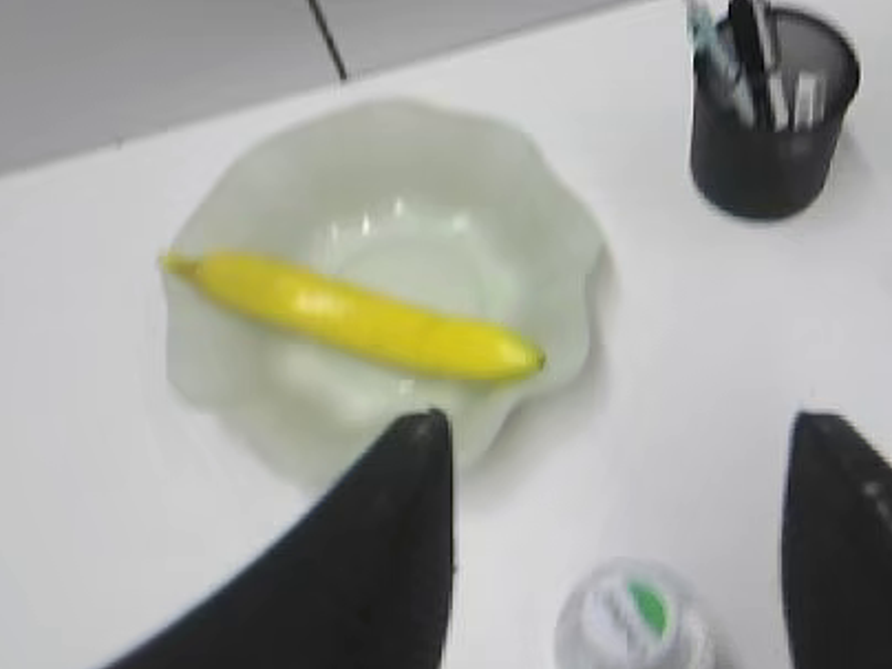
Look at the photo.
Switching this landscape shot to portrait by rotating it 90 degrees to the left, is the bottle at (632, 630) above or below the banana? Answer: above
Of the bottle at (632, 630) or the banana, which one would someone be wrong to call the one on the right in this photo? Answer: the banana
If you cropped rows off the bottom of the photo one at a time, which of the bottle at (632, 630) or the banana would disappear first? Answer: the bottle
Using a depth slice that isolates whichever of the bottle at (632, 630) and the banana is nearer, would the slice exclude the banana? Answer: yes
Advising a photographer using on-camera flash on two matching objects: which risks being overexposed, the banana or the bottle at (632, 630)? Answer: the bottle
